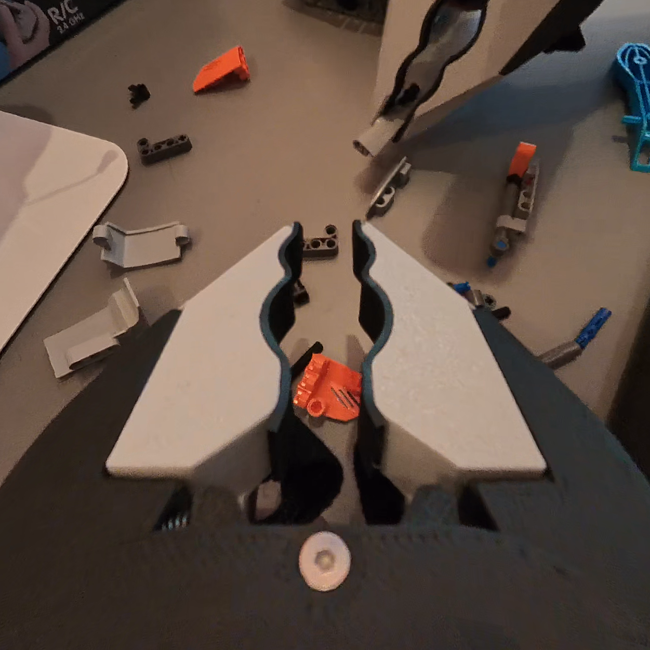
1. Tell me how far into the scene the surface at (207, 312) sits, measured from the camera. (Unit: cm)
9 cm.
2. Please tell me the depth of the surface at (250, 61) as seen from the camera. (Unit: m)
0.28 m.
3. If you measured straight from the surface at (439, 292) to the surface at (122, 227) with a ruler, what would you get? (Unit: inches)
8 in.
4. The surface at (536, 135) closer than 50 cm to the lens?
Yes.
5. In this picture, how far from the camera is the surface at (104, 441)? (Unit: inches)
3 in.
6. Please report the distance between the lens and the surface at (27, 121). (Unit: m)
0.27 m.
